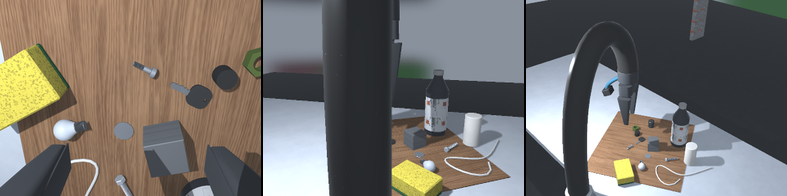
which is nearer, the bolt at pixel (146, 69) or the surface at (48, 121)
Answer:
the bolt at pixel (146, 69)
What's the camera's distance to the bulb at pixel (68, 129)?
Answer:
27.0 cm
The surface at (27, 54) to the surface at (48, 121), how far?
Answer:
9.9 cm
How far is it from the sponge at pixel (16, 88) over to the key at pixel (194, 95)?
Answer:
19.1 cm
